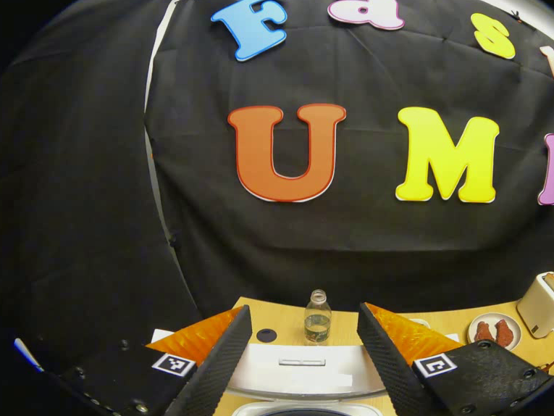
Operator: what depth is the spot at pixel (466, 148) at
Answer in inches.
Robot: About 18.0 in
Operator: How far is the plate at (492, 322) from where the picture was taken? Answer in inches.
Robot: About 13.7 in
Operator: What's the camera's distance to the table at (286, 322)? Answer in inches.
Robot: About 21.8 in
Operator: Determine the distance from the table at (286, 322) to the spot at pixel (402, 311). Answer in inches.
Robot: About 16.2 in
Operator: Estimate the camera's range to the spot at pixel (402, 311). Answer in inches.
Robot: About 25.0 in
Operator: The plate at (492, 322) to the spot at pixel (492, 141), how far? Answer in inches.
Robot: About 23.6 in
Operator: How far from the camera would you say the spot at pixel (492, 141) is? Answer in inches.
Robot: About 16.2 in
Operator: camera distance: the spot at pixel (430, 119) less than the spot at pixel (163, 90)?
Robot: Yep
